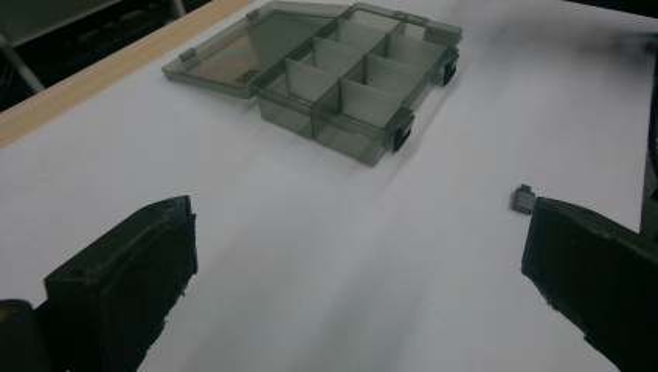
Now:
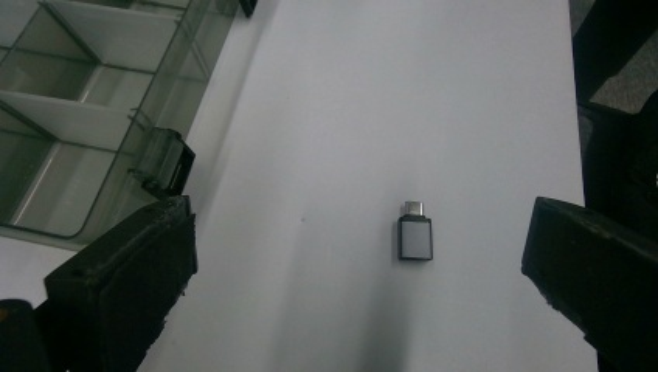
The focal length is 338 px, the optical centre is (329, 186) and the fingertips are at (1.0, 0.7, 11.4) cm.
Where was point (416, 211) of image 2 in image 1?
[527, 189]
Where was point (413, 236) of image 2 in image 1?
[523, 199]
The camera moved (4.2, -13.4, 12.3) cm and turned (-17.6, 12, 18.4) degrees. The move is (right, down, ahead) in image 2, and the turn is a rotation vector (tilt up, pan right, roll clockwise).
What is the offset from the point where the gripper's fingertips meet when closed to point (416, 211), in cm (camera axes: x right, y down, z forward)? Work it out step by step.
Same point in image 1: (527, 189)
Lens distortion: small
Without the rotation = (527, 189) rotated by (17.6, -12, -18.4) degrees = (427, 37)
Disparity in y = 37 − 211 = -174 px
Pixels from centre = 37 − 186 = -149 px
Depth = (focal length × move down − pixels from centre × move ahead) / disparity = (338 × (-13.4) − (-149) × 12.3) / (-174) = (-4529.2 − (-1832.7)) / (-174) = -2696.5 / (-174) = 15.5 cm
Right of the camera = (x − centre x) × depth / focal length = (416 − 329) × 15.5 / 338 = 4.0 cm
Down from the camera = (y − centre y) × depth / focal length = (211 − 186) × 15.5 / 338 = 1.1 cm
From the fingertips = (right, down, depth) − fingertips = (4.0, 1.1, 15.5) − (1.0, 0.7, 11.4) = (3.0, 0.4, 4.1) cm
Would closing now pinch that exact spot? no
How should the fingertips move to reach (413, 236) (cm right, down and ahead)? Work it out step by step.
Same point in image 1: (523, 199)
Lens distortion: small
Without the rotation = (523, 199) rotated by (17.6, -12, -18.4) degrees = (425, 48)
Disparity in y = 48 − 236 = -188 px
Pixels from centre = 48 − 186 = -138 px
Depth = (focal length × move down − pixels from centre × move ahead) / disparity = (338 × (-13.4) − (-138) × 12.3) / (-188) = (-4529.2 − (-1697.4)) / (-188) = -2831.8 / (-188) = 15.1 cm
Right of the camera = (x − centre x) × depth / focal length = (413 − 329) × 15.1 / 338 = 3.8 cm
Down from the camera = (y − centre y) × depth / focal length = (236 − 186) × 15.1 / 338 = 2.2 cm
From the fingertips = (right, down, depth) − fingertips = (3.8, 2.2, 15.1) − (1.0, 0.7, 11.4) = (2.8, 1.5, 3.7) cm
Would closing now pinch that exact spot? no
